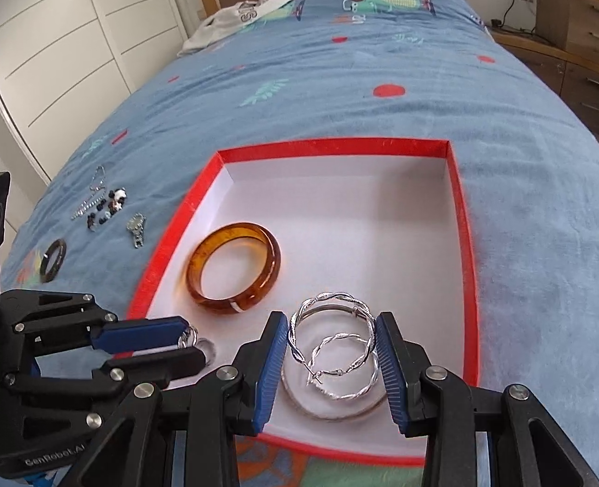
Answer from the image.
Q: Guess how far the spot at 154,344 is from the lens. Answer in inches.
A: Close to 5.5 inches.
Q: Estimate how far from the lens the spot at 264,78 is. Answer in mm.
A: Estimated at 464 millimeters.
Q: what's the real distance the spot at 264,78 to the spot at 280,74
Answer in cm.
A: My estimate is 3.1 centimeters.
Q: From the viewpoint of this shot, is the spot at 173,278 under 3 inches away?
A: No
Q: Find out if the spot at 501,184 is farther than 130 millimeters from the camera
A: Yes
